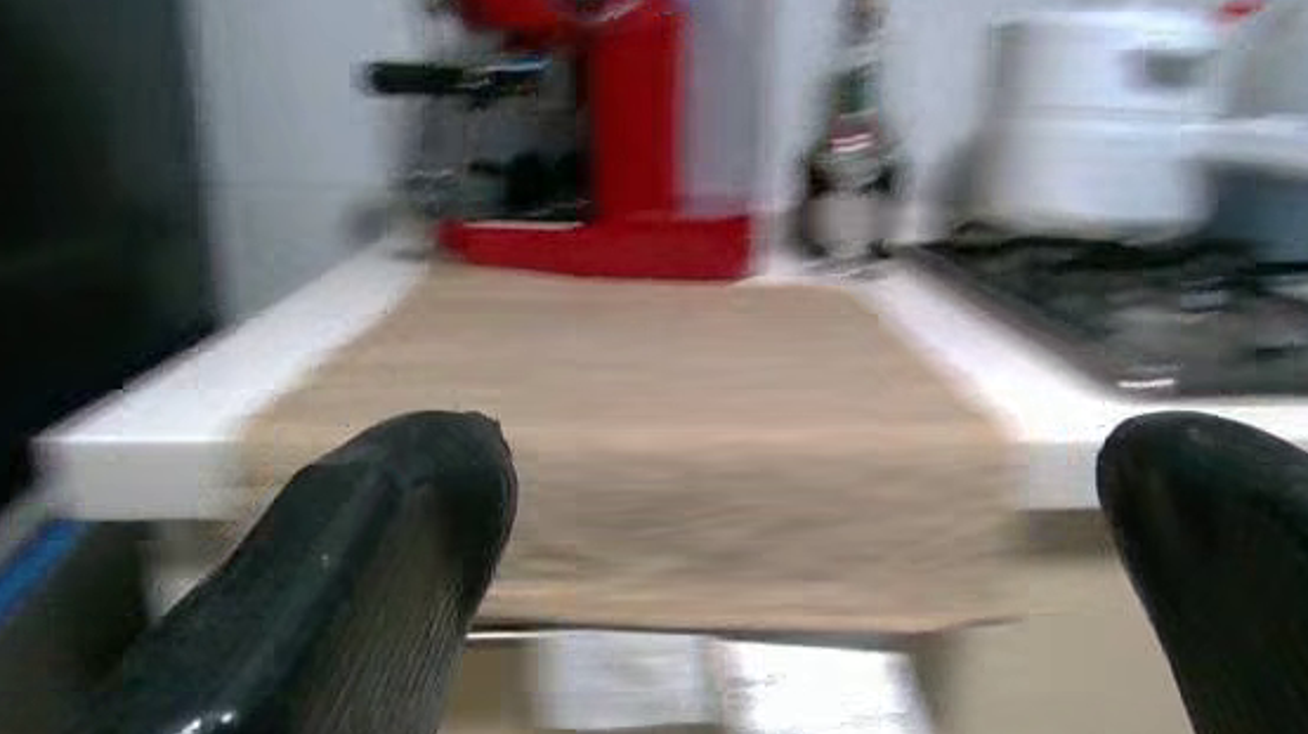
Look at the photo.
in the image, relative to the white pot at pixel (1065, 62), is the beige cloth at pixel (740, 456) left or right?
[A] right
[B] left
B
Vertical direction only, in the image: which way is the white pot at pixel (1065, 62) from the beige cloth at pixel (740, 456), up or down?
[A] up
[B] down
A
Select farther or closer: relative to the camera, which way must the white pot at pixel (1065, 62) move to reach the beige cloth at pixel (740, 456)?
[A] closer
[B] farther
A
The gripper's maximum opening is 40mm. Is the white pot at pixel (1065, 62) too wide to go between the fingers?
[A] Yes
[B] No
A
